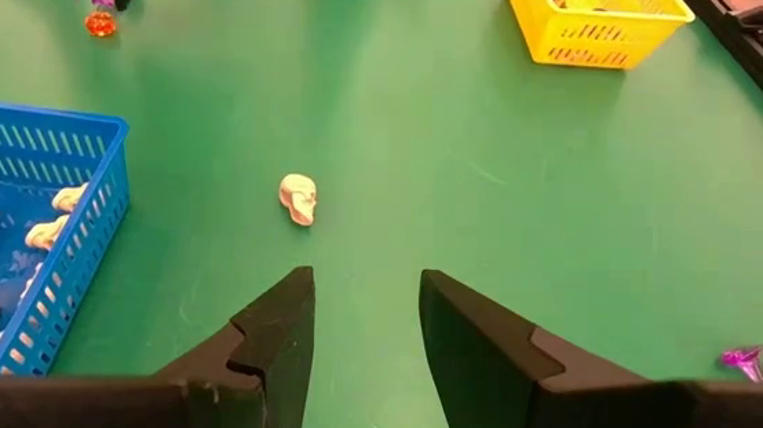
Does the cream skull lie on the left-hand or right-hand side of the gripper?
Left.
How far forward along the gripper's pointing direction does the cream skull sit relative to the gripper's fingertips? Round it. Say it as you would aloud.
Sixteen centimetres.
